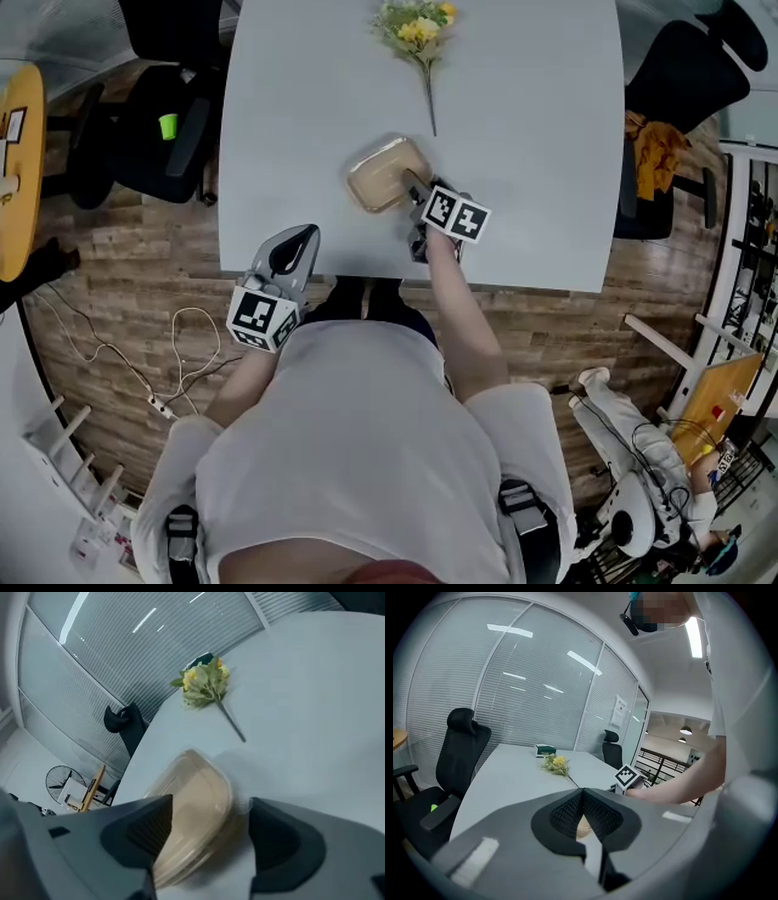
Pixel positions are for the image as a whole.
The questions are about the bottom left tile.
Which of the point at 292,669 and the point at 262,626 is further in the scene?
the point at 262,626

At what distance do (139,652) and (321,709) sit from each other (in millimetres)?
905

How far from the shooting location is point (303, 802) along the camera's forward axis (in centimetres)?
8.2

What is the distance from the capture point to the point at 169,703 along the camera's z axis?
2.214 feet

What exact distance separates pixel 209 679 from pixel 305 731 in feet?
0.743

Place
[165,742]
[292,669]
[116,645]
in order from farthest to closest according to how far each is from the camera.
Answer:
[116,645] → [165,742] → [292,669]

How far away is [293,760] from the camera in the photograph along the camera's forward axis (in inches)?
4.22

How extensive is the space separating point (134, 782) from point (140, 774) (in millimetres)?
36

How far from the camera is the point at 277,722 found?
14.6 cm

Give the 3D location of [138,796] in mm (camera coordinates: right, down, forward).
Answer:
(-136, 123, 306)

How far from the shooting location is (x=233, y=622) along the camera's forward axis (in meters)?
0.474

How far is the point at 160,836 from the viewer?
0.081m

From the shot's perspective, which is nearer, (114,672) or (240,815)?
(240,815)

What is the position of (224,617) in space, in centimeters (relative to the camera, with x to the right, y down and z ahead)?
(14.0, -66.8, 46.3)

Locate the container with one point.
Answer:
(189, 808)

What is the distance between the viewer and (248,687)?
240 millimetres

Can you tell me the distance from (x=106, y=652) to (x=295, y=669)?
3.358 feet

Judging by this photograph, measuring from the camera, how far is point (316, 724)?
10.3cm
